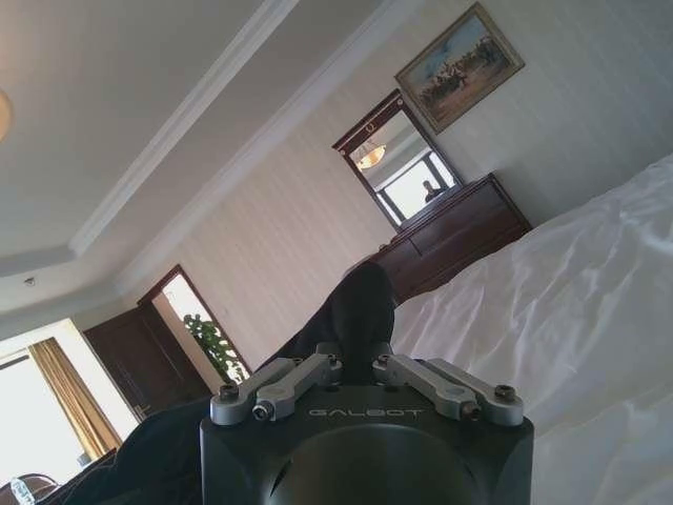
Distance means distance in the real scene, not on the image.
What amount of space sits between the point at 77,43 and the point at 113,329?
338.1 cm

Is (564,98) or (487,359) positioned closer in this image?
(487,359)

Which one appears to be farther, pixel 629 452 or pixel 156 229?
pixel 156 229

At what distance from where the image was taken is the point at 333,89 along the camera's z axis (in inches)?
143.17

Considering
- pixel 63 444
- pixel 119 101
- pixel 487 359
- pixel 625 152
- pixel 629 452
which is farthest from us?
pixel 63 444

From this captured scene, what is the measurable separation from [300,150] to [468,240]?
179.2 centimetres

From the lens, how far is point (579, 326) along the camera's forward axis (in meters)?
0.608

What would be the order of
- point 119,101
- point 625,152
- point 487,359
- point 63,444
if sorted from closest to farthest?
1. point 487,359
2. point 119,101
3. point 625,152
4. point 63,444

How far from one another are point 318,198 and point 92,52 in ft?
7.087

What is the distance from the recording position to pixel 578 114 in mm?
2982

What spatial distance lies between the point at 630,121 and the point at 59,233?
4522 millimetres

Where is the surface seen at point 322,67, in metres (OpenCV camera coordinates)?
(-0.088, -1.626, 3.537)

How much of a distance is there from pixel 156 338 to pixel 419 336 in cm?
446.4

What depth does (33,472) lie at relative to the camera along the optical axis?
4079 millimetres

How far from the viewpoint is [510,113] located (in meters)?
3.151

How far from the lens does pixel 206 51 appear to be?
2.676 metres

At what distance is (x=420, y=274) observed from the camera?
3209mm

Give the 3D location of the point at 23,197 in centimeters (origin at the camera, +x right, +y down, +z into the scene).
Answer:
(-211.4, -40.7, 279.3)

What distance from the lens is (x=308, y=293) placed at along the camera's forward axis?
4168 millimetres

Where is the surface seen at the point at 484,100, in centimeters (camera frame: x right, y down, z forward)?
(118.4, -121.9, 320.1)

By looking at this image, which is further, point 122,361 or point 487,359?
point 122,361

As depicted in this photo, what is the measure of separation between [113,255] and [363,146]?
2.806 m

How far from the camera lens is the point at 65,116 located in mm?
2404
